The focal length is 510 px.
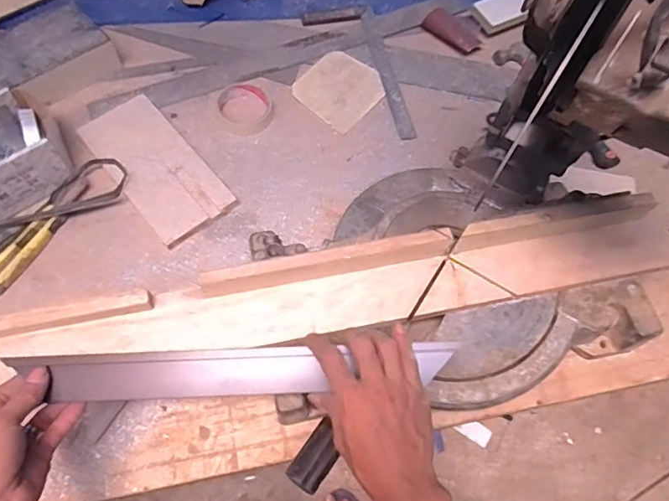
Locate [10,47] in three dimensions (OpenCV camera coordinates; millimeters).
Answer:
(-480, -301, 750)

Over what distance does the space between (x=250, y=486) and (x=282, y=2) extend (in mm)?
1116

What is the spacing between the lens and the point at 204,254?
699mm

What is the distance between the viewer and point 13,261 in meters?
0.662

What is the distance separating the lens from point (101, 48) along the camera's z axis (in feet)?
2.566

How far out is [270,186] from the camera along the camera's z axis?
29.72 inches

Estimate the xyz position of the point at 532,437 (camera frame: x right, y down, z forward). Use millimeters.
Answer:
(530, 500, 1363)

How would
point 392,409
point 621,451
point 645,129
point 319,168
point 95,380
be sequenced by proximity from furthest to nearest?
point 621,451 → point 319,168 → point 95,380 → point 392,409 → point 645,129

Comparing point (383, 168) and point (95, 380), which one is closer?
point (95, 380)

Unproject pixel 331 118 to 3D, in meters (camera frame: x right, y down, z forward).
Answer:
(-0.005, -0.208, 0.801)

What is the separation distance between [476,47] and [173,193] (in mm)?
553

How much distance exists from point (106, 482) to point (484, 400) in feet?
1.416

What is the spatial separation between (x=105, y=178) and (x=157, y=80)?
0.195 metres

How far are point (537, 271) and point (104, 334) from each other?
49.4 cm

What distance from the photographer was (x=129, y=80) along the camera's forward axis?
2.676 feet

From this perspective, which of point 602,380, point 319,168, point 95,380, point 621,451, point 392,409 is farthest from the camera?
point 621,451

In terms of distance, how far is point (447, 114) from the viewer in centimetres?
80.8

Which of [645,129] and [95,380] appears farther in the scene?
[95,380]

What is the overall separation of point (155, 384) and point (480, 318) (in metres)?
0.363

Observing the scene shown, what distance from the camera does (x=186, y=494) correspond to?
1.274 meters

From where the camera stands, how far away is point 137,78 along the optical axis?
0.819 meters

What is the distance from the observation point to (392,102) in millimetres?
824

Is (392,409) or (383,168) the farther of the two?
(383,168)
